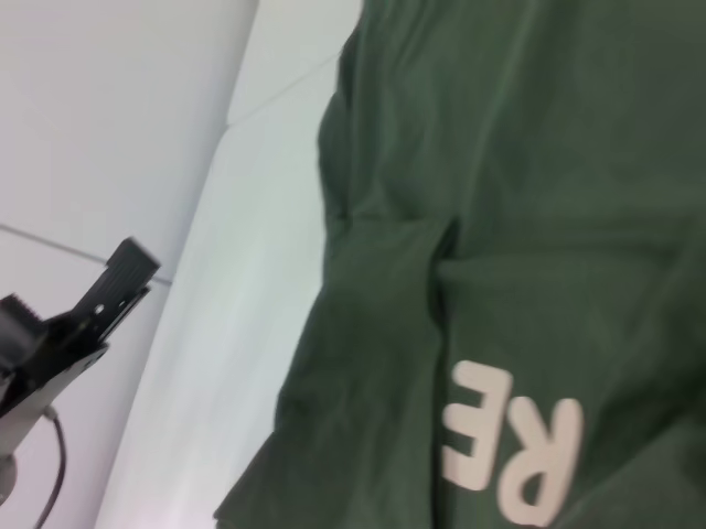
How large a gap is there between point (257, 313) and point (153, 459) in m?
0.210

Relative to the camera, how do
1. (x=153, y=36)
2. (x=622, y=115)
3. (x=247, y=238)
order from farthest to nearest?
(x=153, y=36)
(x=247, y=238)
(x=622, y=115)

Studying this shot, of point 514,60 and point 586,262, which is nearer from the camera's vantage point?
point 586,262

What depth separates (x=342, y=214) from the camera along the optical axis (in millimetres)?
460

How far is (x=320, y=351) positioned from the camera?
0.411m

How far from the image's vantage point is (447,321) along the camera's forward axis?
1.100ft

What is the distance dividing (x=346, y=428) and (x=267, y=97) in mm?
466

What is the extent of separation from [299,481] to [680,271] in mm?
240

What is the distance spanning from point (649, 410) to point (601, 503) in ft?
0.117

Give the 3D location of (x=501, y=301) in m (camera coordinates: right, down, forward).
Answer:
(0.065, 0.015, 0.308)

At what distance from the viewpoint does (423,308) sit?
1.137 feet

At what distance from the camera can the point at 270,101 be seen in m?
0.719

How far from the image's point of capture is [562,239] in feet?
0.957

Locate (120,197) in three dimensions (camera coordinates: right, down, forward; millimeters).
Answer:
(-290, -86, 820)

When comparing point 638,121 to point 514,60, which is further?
point 514,60

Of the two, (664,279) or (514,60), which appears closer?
(664,279)

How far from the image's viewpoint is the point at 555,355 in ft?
0.898

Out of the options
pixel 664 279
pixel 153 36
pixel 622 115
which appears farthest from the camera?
pixel 153 36

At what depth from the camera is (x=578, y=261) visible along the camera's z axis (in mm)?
279

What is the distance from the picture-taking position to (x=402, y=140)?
441 mm

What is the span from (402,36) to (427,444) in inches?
12.26

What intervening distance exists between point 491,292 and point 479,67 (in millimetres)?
153

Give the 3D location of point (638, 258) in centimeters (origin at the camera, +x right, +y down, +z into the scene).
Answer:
(10.6, -0.4, 25.6)
